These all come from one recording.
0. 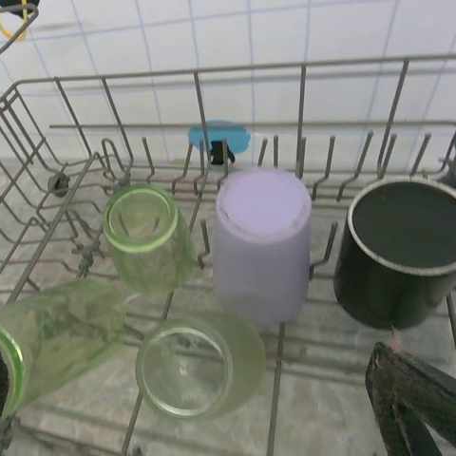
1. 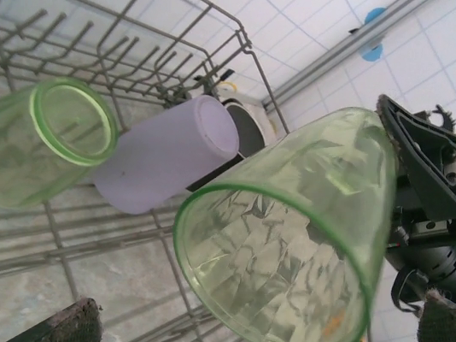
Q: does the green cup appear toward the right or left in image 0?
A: left
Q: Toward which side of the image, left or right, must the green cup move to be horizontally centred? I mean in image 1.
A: left
